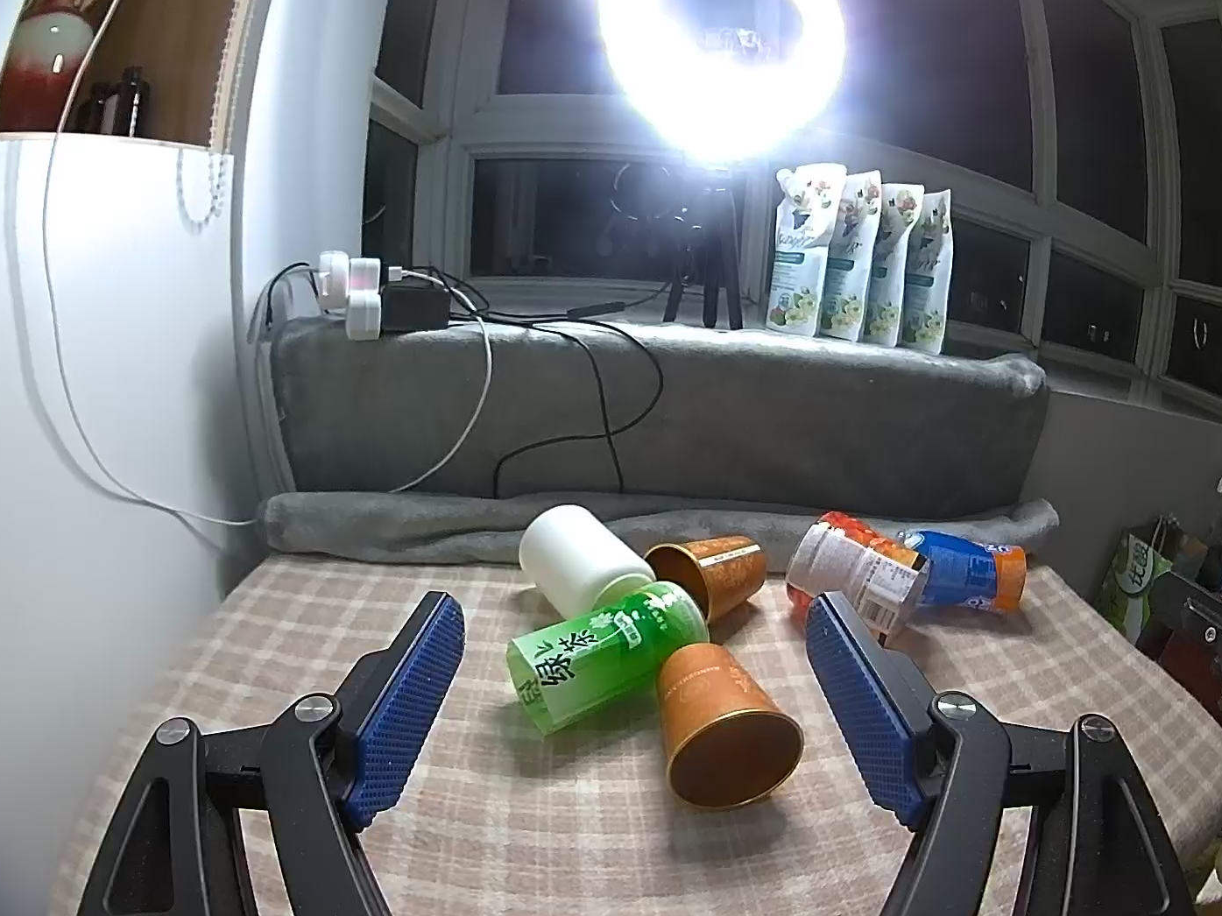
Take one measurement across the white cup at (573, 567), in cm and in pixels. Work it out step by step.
Real span ≈ 6.6 cm
Opposite edges: (543, 593), (612, 534)
Span in pixels = √((612 − 543)² + (593 − 534)²) = 91 px
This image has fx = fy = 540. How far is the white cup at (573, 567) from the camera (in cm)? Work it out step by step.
Distance from the camera = focal length × real span / span in pixels = 540 × 6.6 / 91 = 39.2 cm
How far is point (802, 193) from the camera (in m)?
0.593
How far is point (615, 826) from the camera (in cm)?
22.8
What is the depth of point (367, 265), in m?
0.422
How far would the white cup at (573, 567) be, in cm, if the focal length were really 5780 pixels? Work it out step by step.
Distance from the camera = focal length × real span / span in pixels = 5780 × 6.6 / 91 = 419.2 cm
